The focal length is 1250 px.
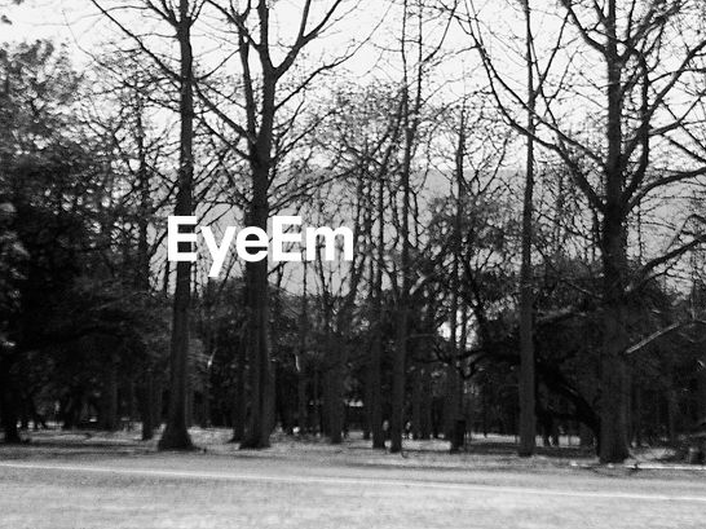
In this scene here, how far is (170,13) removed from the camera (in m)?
33.4

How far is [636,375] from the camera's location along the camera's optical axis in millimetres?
49354

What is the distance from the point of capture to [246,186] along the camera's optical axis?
40666 mm

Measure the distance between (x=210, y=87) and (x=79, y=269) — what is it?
11.1m

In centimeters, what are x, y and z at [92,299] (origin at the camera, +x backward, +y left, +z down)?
(-4166, 862, 115)

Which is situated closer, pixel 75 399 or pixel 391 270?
pixel 391 270

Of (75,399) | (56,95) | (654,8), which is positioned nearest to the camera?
(654,8)

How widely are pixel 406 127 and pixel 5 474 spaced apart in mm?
20540

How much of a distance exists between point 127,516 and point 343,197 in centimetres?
3339

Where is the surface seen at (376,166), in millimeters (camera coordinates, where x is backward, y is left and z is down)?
(-41059, -787, -3228)

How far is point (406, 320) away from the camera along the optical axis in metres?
42.9

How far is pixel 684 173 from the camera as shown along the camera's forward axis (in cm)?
2885

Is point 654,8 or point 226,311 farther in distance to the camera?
point 226,311

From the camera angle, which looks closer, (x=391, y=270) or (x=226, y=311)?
(x=391, y=270)

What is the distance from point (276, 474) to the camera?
24.3 meters

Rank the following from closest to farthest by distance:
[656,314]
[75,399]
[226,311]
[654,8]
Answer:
[654,8] → [656,314] → [226,311] → [75,399]

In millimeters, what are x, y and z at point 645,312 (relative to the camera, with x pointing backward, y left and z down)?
(-32209, -7542, 1228)

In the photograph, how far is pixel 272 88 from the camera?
3304cm

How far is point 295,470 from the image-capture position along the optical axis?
25975 millimetres

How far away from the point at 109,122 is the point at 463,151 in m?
12.1

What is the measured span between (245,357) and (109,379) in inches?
612

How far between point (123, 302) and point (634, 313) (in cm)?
1808

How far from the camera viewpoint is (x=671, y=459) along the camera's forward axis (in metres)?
34.2
